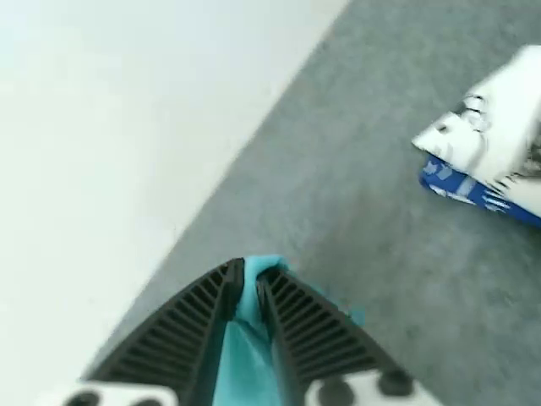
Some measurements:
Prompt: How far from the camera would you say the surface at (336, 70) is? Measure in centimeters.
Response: 54.9

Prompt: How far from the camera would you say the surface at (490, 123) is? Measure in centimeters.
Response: 35.6

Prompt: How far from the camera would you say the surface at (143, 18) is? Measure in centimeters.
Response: 41.9

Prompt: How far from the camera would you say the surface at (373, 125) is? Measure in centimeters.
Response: 46.8

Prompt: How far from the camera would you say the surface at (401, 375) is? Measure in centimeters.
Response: 7.7

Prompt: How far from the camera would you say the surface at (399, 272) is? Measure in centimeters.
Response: 36.3

